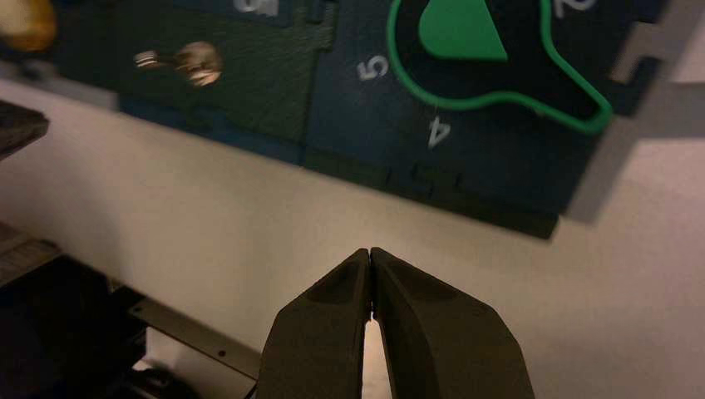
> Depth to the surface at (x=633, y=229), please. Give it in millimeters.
193 mm
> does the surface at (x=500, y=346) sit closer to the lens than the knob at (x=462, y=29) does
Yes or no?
yes
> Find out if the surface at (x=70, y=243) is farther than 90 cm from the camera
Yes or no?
no
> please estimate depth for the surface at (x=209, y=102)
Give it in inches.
6.0 in
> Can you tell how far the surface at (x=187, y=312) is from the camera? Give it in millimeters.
337 mm
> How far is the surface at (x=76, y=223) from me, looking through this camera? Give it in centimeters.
34.7 cm
